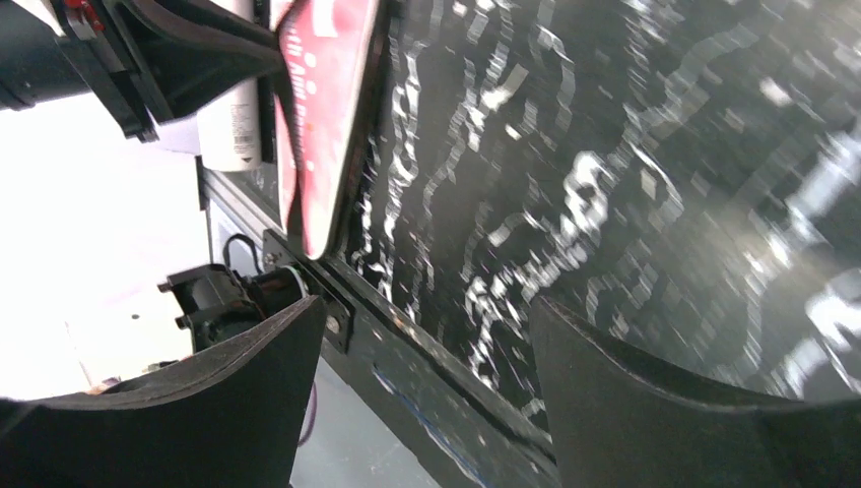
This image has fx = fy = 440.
Does the end effector need a leftward or rightward shift to align with the cover at (325, 112)?
left
